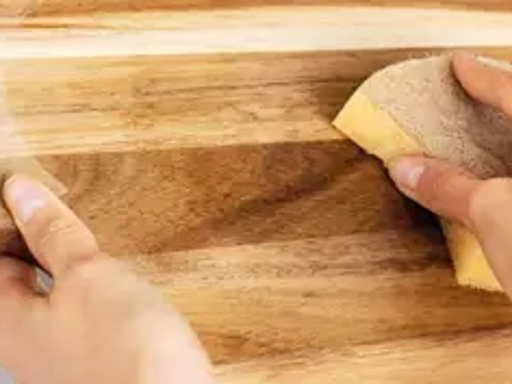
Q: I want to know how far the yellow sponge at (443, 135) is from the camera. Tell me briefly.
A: Somewhere near 81 cm.
